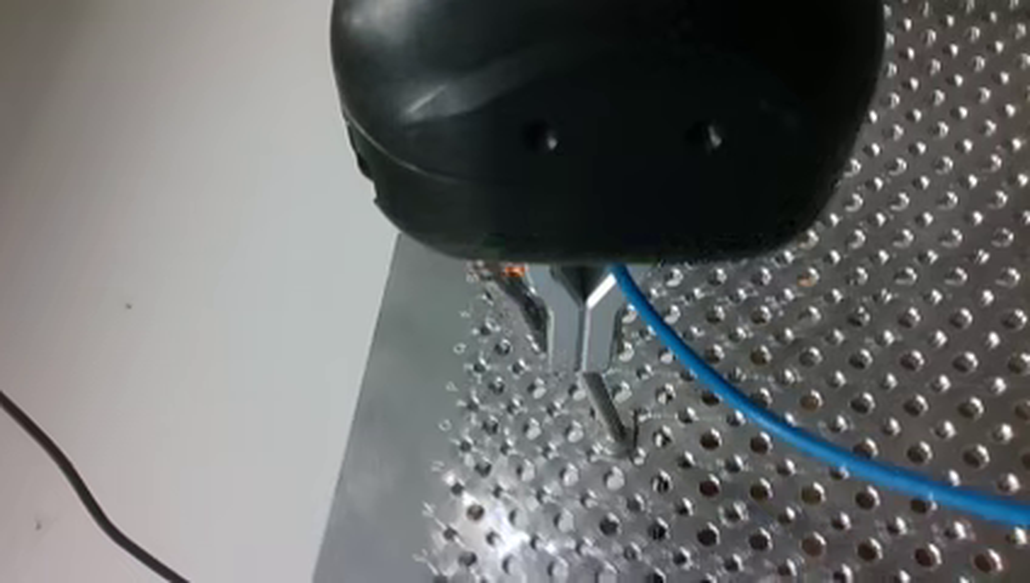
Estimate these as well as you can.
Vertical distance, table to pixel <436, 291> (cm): 0.0
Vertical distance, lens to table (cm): 31.9
